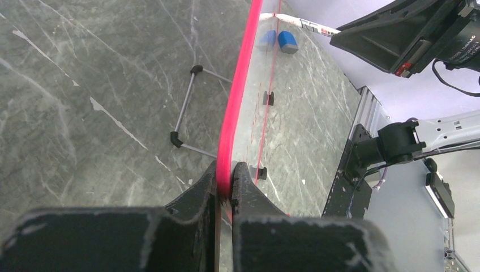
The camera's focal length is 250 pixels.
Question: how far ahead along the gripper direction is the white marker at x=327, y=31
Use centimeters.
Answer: ~21.1 centimeters

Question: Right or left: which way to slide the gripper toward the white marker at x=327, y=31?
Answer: Right

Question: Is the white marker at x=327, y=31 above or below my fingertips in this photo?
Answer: Above

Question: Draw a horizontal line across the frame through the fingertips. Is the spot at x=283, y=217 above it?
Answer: No

